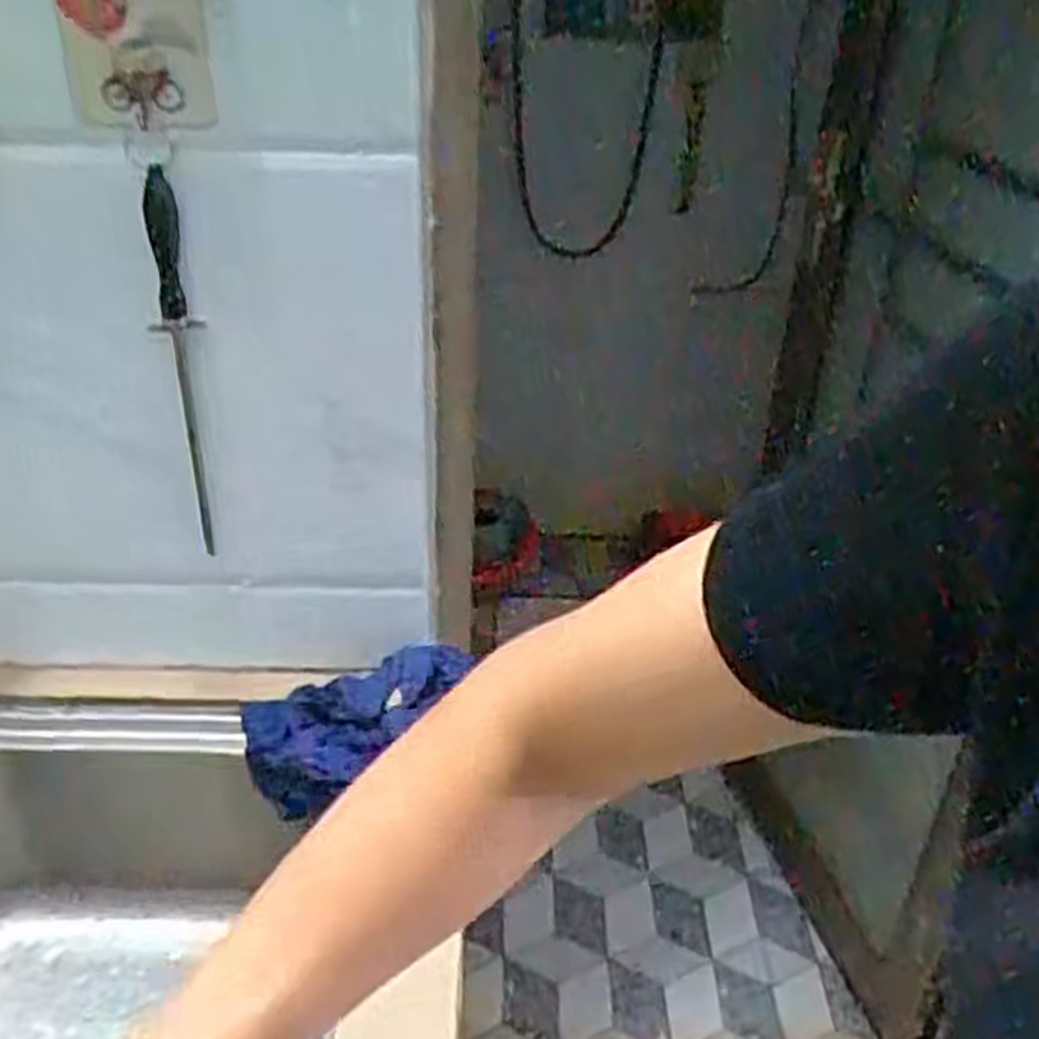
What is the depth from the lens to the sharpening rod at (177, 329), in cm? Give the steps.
Opposite edges: (150, 165), (214, 553)
Actual size parallel to the image plane ≈ 24.7 cm
Apparent size = sqrt((214 - 150)^2 + (553 - 165)^2) = 393 px
Focal length ≈ 1090 px
Distance from the camera = focal length * actual size / apparent size = 1090 * 24.7 / 393 = 68.5 cm
